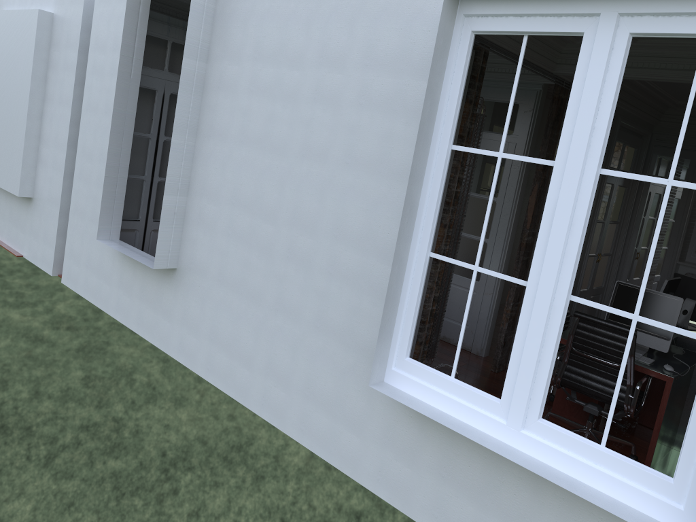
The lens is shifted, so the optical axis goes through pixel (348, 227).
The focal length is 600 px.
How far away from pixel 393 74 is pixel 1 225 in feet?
19.5

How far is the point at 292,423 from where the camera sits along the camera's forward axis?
3833 millimetres

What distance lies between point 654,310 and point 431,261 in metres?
1.69

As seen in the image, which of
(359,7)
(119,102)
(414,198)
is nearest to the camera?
(414,198)

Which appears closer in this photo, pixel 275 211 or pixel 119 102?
pixel 275 211

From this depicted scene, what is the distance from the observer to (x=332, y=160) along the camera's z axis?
3648mm

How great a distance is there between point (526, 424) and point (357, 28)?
2.33 m

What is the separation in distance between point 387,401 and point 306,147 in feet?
5.29

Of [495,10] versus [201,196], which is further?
[201,196]

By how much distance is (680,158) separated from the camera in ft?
24.0

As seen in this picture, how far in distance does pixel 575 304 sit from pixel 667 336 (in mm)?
2470

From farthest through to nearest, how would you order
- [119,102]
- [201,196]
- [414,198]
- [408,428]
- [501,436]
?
[119,102]
[201,196]
[408,428]
[414,198]
[501,436]

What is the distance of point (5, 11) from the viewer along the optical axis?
6852mm

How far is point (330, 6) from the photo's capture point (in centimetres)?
368

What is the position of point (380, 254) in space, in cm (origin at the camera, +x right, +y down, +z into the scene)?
(19, 15, 338)

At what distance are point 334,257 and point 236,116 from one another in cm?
137

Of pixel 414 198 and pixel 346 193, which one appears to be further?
pixel 346 193

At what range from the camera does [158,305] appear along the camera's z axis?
4896 millimetres

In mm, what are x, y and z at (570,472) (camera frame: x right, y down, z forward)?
(932, 1028, 2520)

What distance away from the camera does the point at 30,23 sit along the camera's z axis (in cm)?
637

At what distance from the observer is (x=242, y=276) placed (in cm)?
419

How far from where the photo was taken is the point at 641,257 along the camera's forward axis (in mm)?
8654

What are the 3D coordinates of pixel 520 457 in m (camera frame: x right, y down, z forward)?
(0.75, 1.00, 2.61)
